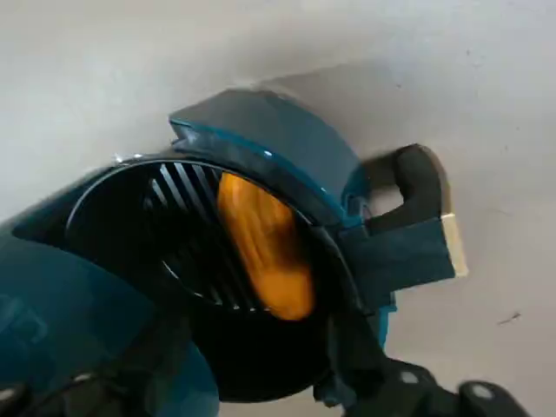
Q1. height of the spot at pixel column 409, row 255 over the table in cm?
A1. 12.1cm

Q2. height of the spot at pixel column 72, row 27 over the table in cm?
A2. 0.0cm

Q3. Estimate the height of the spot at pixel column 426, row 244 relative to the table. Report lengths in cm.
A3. 12.1cm

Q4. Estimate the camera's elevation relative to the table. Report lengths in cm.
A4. 26.2cm

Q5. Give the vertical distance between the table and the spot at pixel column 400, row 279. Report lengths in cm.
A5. 12.3cm

